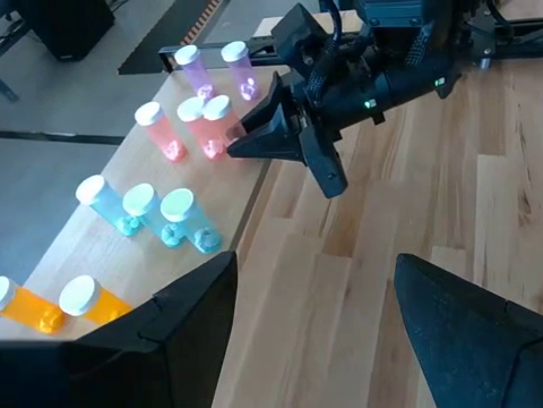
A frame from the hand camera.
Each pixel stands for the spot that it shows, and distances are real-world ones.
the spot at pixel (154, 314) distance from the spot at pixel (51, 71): 3.69 meters
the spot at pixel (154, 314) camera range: 0.07 meters
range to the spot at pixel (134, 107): 2.42 meters
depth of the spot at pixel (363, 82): 0.29 meters
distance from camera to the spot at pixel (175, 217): 0.27 meters
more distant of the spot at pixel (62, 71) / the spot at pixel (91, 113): The spot at pixel (62, 71)
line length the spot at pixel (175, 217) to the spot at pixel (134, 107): 2.38 meters
